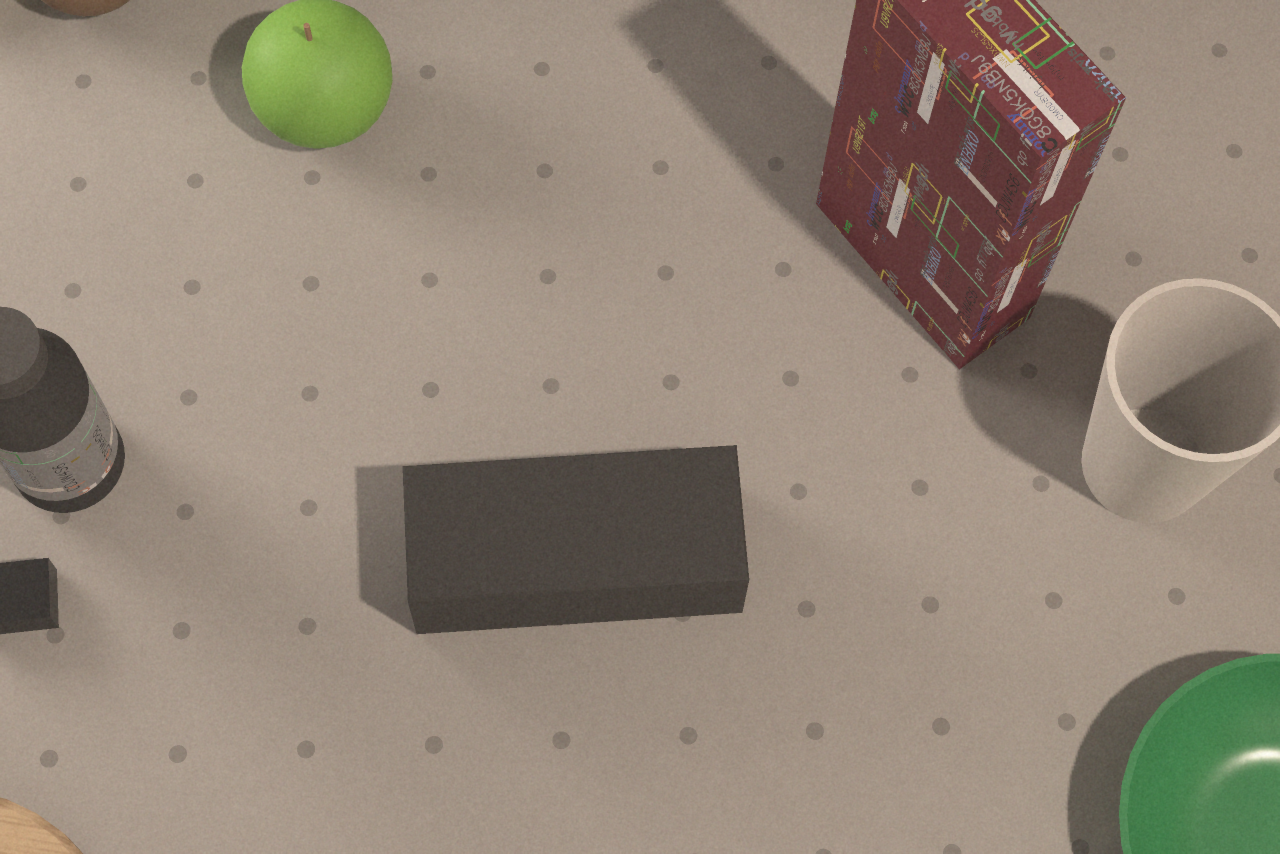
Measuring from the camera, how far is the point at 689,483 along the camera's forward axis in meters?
0.87

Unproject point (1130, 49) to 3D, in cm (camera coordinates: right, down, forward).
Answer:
(21.1, -16.2, 99.5)

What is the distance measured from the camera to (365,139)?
0.97 m

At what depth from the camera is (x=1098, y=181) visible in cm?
97.2

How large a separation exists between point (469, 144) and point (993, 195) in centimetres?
25.5

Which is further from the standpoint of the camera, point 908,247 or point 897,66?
point 908,247

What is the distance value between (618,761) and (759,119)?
28.2 cm

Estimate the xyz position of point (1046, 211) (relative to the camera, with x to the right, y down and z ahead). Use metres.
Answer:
(0.145, -0.077, 0.827)

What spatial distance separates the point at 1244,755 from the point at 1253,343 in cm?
15.8

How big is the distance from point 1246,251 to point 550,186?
29.1 cm

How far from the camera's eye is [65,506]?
35.67 inches

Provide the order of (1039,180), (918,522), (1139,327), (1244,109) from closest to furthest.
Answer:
(1039,180) → (1139,327) → (918,522) → (1244,109)

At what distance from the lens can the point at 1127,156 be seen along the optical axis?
97.7cm

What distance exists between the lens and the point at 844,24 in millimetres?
997

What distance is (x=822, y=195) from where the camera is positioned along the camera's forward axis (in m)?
0.95

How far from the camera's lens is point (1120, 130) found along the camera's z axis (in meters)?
0.98

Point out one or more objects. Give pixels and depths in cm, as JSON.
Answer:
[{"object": "cup", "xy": [1185, 395], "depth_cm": 91.3}]

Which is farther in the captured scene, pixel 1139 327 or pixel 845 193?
pixel 845 193
